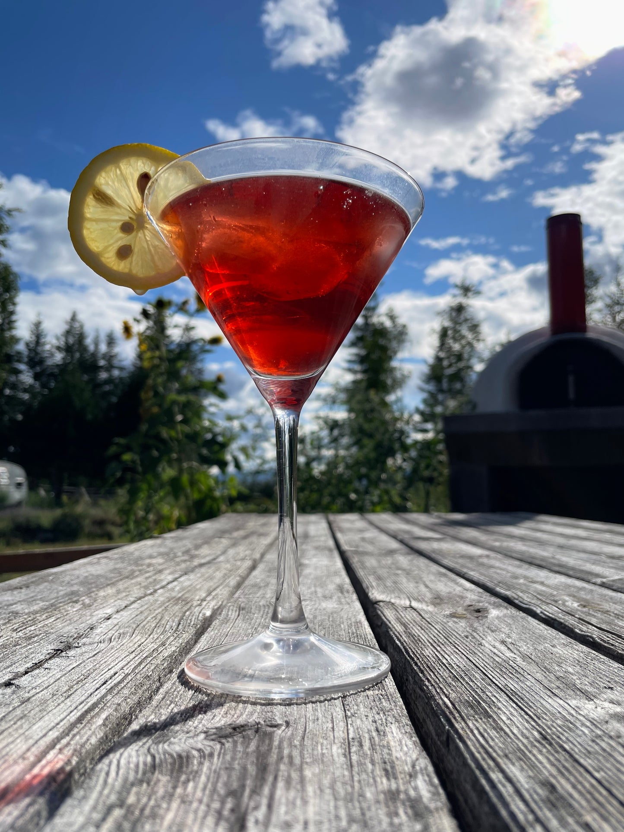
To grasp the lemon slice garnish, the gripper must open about 6.1cm.
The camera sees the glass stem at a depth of 25.5cm.
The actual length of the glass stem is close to 7.0cm.
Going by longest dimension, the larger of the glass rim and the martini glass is the martini glass.
